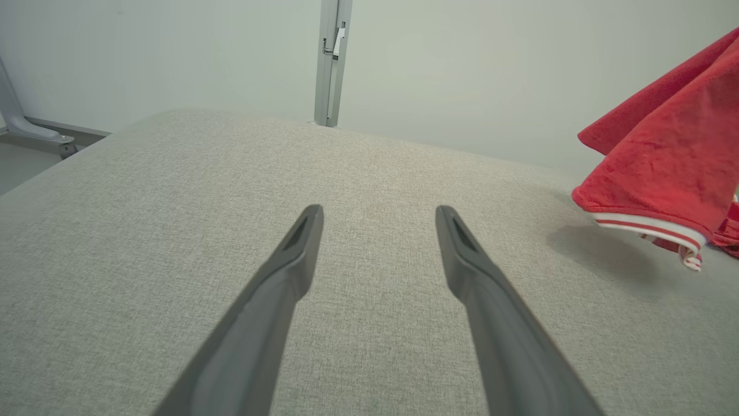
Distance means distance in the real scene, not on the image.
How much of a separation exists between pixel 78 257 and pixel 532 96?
0.824m

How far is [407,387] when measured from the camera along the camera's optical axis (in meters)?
0.167

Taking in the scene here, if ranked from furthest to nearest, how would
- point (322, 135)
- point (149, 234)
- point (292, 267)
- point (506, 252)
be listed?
point (322, 135)
point (506, 252)
point (149, 234)
point (292, 267)

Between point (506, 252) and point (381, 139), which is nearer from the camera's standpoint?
point (506, 252)

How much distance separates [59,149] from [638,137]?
1237 mm

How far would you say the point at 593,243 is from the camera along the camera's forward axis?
0.963ft

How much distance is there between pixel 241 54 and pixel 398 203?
59.5 centimetres

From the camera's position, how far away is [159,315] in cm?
17.3

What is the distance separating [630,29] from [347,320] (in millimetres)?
830

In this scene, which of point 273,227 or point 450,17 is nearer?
point 273,227

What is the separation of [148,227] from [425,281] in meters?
0.226

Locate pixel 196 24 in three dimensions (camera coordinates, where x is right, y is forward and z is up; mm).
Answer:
(-388, 618, 392)

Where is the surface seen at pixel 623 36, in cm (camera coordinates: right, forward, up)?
(55.9, 58.3, 35.3)

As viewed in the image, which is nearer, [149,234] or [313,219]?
[313,219]

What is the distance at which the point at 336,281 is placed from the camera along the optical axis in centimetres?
21.0

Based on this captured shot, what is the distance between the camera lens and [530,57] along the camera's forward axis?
627 millimetres

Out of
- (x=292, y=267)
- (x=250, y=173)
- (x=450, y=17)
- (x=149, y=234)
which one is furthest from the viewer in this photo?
(x=450, y=17)

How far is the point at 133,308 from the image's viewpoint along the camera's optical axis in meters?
0.174

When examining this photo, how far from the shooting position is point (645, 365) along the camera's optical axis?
0.648ft

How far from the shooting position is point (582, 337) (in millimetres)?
206

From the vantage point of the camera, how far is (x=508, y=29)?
1.979ft

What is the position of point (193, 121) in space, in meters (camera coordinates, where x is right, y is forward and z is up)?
(-0.248, 0.393, 0.109)

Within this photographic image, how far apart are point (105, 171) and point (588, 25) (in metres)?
0.875
